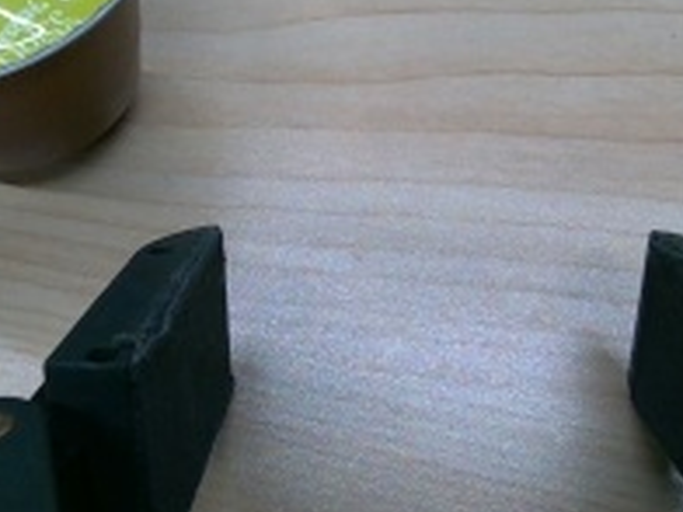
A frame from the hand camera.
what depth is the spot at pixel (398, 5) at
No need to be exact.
0.14 m.
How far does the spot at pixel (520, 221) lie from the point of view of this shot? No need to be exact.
0.12 m.
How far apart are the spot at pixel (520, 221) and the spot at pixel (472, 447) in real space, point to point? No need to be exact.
0.04 m.
